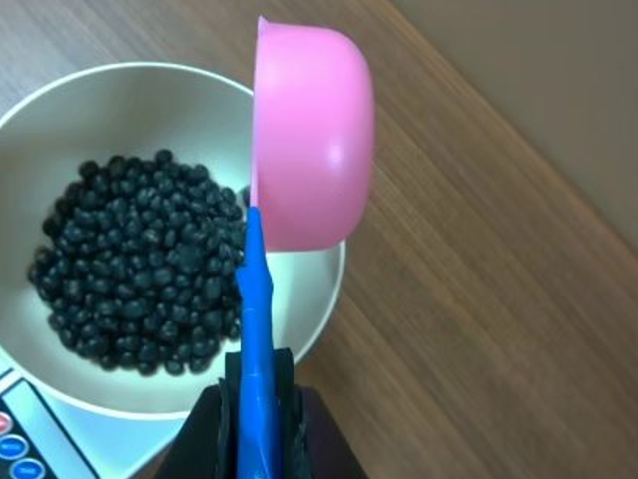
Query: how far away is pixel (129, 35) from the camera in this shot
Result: 0.364 m
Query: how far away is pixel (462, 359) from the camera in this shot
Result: 0.359 m
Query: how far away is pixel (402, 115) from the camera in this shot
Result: 0.422 m
